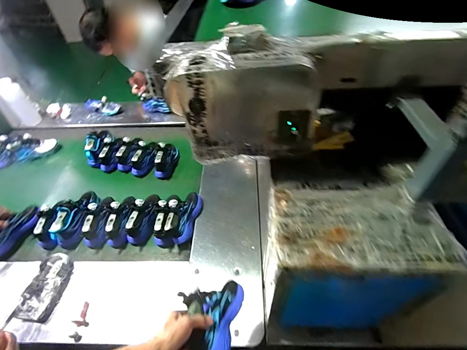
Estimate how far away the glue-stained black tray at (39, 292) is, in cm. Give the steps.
Edges: (66, 254), (26, 321)
Real size ≈ 24.5 cm
Size in pixels = √((66 - 26)² + (321 - 254)²) = 78 px
Focal length ≈ 260 px
Depth = focal length × real size / size in pixels = 260 × 24.5 / 78 = 81.7 cm
